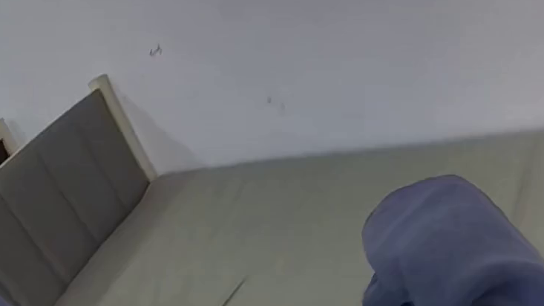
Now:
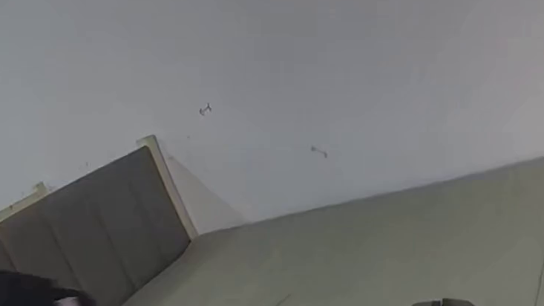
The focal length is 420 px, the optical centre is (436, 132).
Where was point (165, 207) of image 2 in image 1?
[122, 150]
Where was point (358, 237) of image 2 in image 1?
[315, 211]
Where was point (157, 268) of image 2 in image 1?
[118, 216]
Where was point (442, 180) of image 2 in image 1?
[407, 140]
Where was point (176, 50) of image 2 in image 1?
out of view
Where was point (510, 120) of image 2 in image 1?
[486, 89]
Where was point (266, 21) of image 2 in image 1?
out of view
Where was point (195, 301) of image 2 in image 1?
[154, 272]
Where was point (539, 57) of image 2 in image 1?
[527, 27]
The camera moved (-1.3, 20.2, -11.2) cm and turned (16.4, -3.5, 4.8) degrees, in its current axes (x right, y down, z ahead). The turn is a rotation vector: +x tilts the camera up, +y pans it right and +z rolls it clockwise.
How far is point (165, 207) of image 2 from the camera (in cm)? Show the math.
In image 1: (122, 150)
Lens distortion: too large to triangulate
Depth ≈ 119.0 cm
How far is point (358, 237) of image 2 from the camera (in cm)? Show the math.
In image 1: (315, 211)
Lens distortion: small
Corrected for the turn = (315, 211) rotated by (-16.4, 3.5, -4.8) degrees = (344, 354)
Disparity in y = 354 − 237 = 117 px
Pixels from centre = 354 − 132 = 222 px
Depth = (focal length × move down − pixels from centre × move ahead) / disparity = (420 × 20.2 − 222 × (-11.2)) / 117 = (8484 − (-2486.4)) / 117 = 10970.4 / 117 = 93.8 cm
